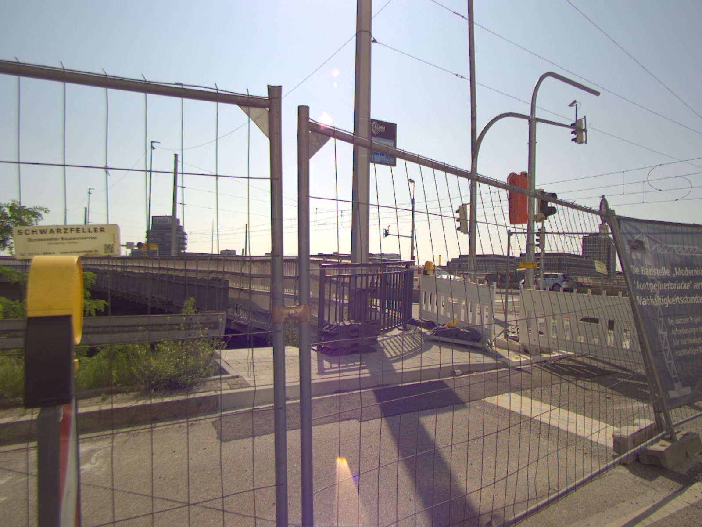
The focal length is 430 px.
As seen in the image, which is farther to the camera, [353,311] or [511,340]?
[353,311]

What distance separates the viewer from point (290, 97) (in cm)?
134

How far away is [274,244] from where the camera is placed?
1.54 meters

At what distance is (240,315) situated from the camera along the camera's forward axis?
14226 millimetres

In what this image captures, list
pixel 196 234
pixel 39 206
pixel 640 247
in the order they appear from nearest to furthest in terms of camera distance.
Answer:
1. pixel 196 234
2. pixel 640 247
3. pixel 39 206

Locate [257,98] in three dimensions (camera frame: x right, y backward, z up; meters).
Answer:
(-0.29, -1.35, 0.50)

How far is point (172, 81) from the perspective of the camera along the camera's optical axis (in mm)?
1261

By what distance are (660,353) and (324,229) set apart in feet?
13.3

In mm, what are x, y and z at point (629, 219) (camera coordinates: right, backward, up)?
(2631, -4166, 403)

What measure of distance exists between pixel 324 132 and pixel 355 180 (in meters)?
7.66

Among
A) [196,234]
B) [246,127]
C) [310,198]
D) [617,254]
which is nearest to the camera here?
[196,234]

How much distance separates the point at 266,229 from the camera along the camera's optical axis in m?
1.36

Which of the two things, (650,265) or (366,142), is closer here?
(366,142)

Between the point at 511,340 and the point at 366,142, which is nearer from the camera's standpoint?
the point at 366,142

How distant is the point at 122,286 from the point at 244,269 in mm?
15541

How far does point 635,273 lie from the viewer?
408 centimetres

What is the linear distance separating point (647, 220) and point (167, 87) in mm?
4637

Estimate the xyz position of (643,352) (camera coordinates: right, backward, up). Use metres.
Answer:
(2.45, -3.68, -0.72)

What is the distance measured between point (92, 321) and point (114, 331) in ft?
0.85

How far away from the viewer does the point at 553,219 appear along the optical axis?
3.01m

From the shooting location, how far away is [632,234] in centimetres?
418

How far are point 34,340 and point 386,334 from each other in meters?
5.21

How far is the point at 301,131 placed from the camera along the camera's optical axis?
1.42 metres
